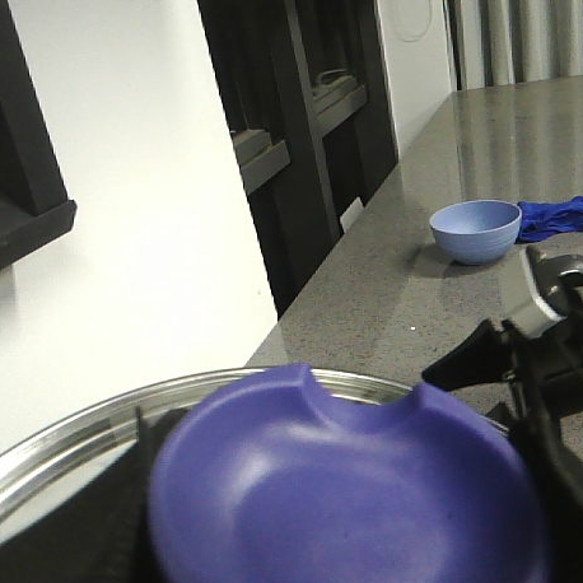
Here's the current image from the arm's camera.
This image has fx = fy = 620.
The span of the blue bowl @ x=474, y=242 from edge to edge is 5 in.
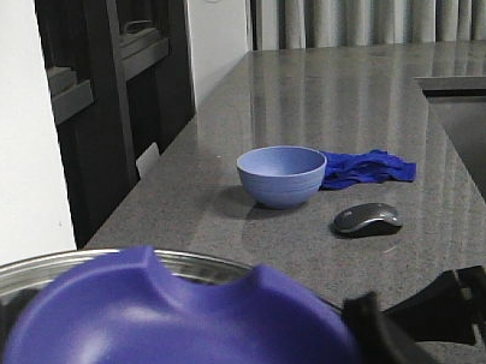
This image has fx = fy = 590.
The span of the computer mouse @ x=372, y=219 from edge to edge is 2 in.
